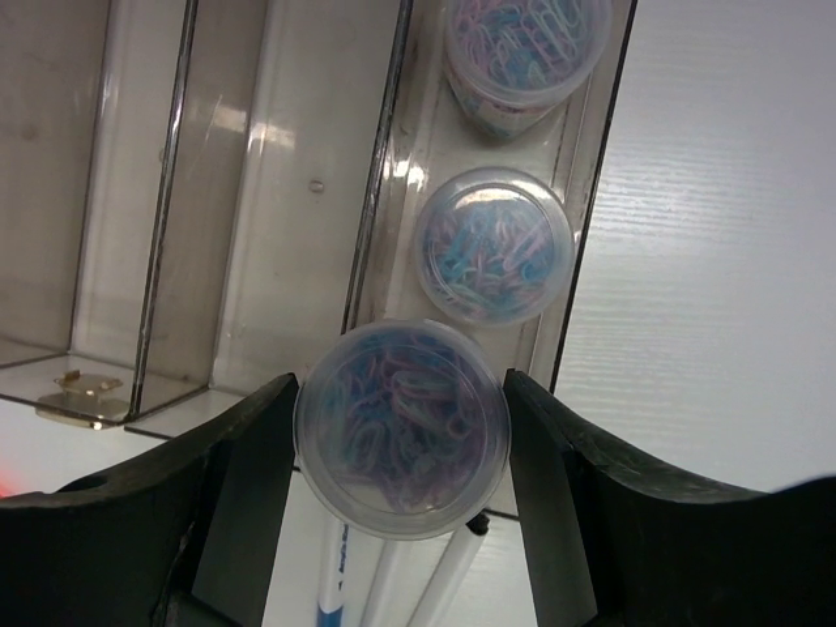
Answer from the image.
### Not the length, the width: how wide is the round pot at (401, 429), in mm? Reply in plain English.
The physical width of the round pot at (401, 429) comes out to 57 millimeters.

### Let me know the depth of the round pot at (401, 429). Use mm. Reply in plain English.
The camera is separated from the round pot at (401, 429) by 138 millimeters.

